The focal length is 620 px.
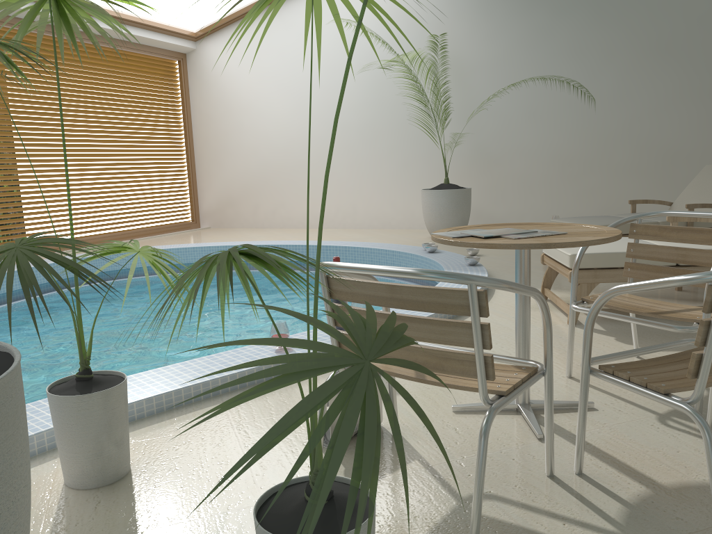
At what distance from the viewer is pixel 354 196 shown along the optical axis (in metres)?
9.69

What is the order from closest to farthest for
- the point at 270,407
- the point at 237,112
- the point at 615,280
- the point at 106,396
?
the point at 106,396 → the point at 270,407 → the point at 615,280 → the point at 237,112

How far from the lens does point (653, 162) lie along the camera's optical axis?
7858 millimetres

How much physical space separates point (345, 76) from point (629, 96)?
787 cm

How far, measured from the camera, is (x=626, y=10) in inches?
303

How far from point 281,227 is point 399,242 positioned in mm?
3073

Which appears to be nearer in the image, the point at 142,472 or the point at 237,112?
the point at 142,472

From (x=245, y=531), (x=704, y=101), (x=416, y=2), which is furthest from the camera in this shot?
(x=416, y=2)

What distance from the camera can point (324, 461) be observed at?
31.7 inches

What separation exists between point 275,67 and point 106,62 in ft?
8.43

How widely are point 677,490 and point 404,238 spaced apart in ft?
21.3

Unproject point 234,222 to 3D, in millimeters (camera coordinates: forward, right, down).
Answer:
(10750, -2115, -782)

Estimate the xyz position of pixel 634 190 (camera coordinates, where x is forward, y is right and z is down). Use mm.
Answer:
(8002, 3614, -988)

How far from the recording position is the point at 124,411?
2049 mm

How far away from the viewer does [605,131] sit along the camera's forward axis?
316 inches

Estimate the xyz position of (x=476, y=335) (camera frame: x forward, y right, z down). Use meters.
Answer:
(1.57, 0.31, 0.17)

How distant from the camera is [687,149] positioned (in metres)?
7.68

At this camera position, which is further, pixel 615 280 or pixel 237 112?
pixel 237 112

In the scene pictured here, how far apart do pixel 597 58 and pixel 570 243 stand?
688 cm

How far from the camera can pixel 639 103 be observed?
7.81 metres

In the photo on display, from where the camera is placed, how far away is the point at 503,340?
3.44 meters

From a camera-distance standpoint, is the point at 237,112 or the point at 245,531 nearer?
the point at 245,531

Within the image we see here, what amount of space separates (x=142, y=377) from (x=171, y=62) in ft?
29.6
